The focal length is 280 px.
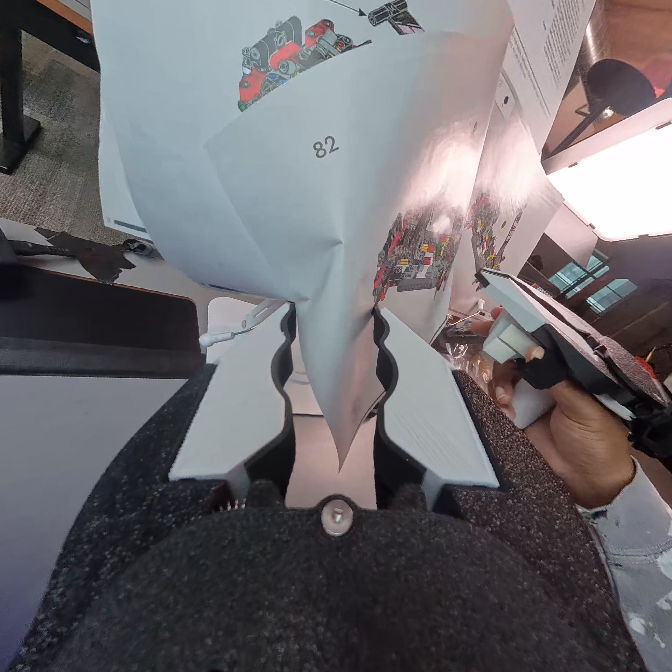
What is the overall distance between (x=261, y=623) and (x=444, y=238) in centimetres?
20.7

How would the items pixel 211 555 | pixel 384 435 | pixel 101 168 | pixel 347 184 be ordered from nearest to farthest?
pixel 211 555
pixel 384 435
pixel 347 184
pixel 101 168

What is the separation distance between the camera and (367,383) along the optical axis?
17.2 centimetres

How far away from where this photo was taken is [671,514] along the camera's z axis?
8.72 inches

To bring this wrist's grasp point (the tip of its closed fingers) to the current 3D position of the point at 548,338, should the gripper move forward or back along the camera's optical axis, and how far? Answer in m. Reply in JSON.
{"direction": "forward", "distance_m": 0.061}

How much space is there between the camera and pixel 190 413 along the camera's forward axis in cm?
7.7

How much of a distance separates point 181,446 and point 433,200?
0.592 ft

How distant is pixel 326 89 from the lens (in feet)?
0.387

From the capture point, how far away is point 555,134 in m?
3.203

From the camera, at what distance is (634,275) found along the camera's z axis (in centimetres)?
52.5

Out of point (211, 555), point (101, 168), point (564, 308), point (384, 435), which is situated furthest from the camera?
point (564, 308)

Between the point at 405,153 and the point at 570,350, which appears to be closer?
the point at 405,153

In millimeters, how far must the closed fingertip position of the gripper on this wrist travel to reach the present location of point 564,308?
237

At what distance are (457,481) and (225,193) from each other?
0.144 m

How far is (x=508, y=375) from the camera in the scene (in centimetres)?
26.7

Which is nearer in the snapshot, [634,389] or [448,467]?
[448,467]

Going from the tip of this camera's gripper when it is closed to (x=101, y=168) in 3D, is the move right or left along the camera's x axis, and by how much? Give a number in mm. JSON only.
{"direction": "left", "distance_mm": 129}

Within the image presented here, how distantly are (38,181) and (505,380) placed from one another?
6.077 feet

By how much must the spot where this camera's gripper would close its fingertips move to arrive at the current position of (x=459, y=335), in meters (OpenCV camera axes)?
(0.280, 0.012, 0.486)

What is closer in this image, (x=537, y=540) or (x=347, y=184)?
(x=537, y=540)

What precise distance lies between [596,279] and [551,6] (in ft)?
18.837

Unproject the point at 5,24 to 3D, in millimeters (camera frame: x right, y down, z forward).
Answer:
(-1168, -1103, 998)

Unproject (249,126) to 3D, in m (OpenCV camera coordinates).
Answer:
(-0.037, -0.090, 0.120)

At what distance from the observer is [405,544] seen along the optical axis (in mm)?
48

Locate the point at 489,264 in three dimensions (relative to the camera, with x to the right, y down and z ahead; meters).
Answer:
(0.190, -0.089, 0.347)

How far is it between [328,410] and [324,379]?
0.71 inches

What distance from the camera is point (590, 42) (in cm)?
253.3
